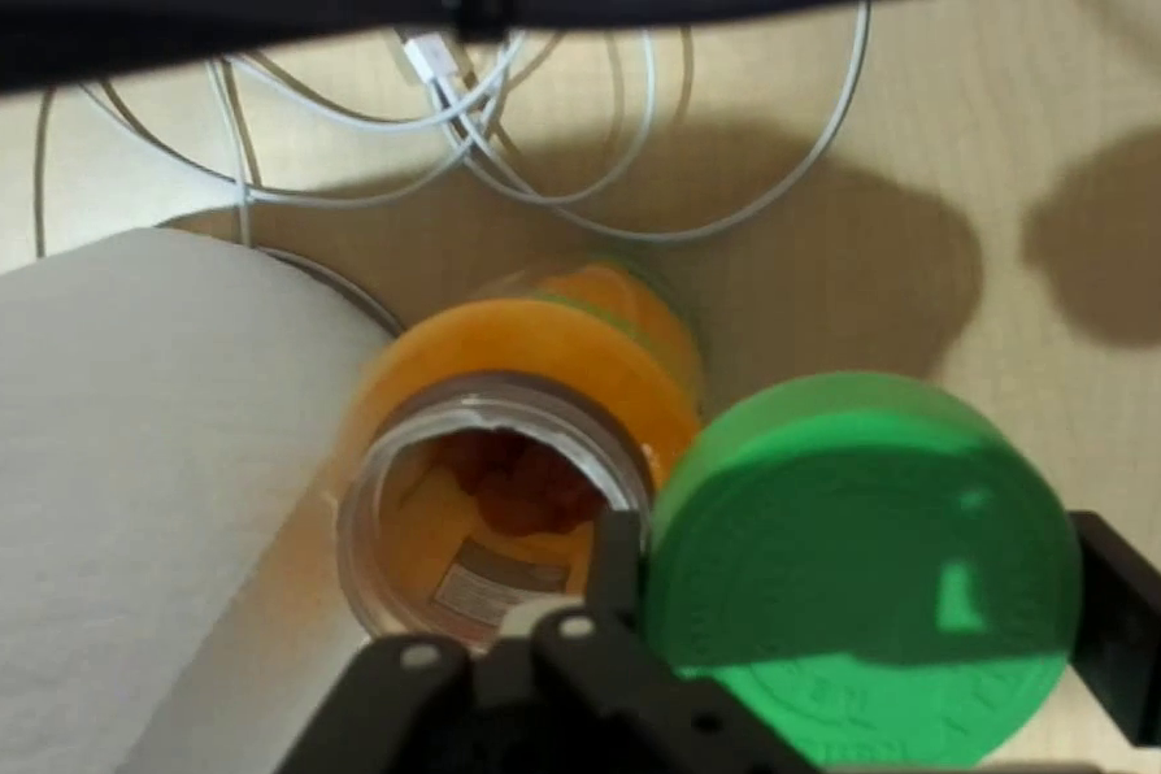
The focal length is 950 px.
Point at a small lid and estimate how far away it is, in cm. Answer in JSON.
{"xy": [866, 553], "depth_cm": 14.7}
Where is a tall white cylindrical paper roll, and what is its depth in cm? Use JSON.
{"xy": [61, 560], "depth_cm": 16.5}
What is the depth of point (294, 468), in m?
0.23
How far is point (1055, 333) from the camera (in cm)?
35.6
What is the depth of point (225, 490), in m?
0.20
